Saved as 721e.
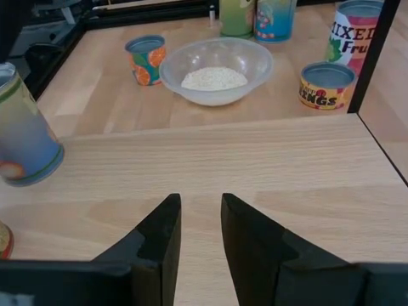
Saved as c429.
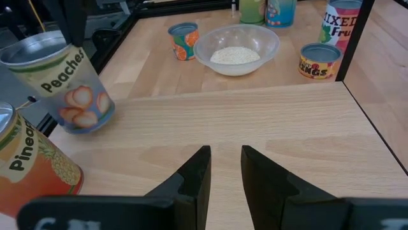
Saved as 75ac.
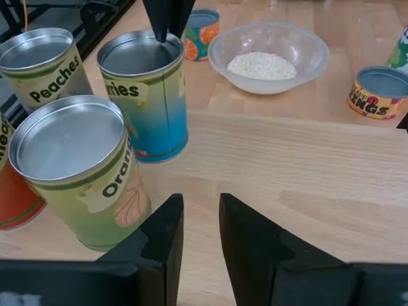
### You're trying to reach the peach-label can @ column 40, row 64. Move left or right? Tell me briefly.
Left.

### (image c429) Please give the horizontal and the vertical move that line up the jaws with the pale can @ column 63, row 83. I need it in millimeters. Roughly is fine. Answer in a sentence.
Shift it 151mm left and 17mm up.

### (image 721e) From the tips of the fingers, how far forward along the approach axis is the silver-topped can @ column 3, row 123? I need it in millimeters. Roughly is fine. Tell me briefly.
The silver-topped can @ column 3, row 123: 113mm.

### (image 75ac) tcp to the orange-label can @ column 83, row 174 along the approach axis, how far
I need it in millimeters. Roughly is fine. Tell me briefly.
32mm ahead.

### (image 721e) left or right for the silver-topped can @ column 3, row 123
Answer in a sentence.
That's left.

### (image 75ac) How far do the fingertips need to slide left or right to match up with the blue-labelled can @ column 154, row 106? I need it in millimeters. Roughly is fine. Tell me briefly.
Roughly 26mm left for the blue-labelled can @ column 154, row 106.

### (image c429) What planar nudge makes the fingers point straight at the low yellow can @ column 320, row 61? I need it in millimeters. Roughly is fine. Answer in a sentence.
Move 178mm right and 26mm up.

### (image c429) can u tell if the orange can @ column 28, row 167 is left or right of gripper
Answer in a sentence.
The answer is left.

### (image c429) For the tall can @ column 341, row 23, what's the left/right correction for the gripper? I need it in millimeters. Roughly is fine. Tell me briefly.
Close to 226mm right.

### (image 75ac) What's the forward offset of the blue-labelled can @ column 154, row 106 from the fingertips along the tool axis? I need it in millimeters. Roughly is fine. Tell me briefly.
114mm more.

